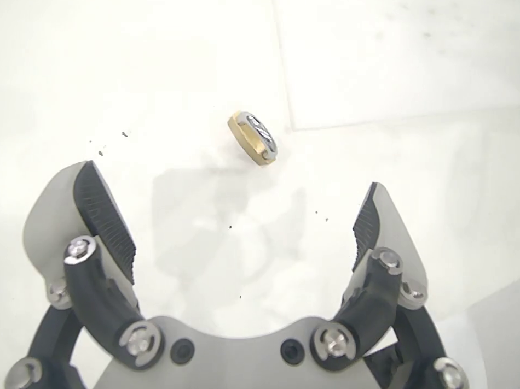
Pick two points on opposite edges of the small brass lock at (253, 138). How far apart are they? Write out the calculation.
Real size: about 4.5 cm
Edge pixels: (236, 112), (270, 163)
Size in the image = sqrt((270 - 236)^2 + (163 - 112)^2) = 61 px
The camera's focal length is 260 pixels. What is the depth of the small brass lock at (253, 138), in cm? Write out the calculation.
Distance from the camera = focal length * real size / size in the image = 260 * 4.5 / 61 = 19.2 cm
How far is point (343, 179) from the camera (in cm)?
24.2
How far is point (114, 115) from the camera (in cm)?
21.1
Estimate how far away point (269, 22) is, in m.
0.225
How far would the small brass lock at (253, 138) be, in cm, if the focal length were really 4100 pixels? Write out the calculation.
Distance from the camera = focal length * real size / size in the image = 4100 * 4.5 / 61 = 302.5 cm
